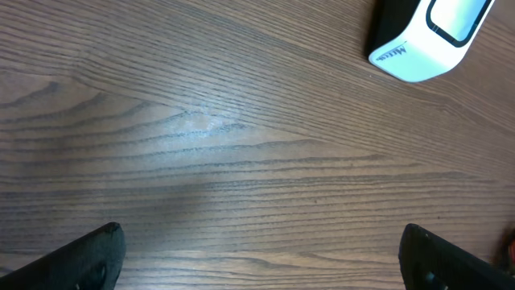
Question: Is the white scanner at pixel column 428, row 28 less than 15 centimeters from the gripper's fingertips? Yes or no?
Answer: no

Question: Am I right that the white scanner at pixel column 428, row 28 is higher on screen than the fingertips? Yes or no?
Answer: yes

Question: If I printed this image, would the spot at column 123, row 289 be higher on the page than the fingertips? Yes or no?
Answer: no

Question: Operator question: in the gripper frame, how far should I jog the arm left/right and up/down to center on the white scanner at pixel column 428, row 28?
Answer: right by 16.8 centimeters, up by 6.3 centimeters

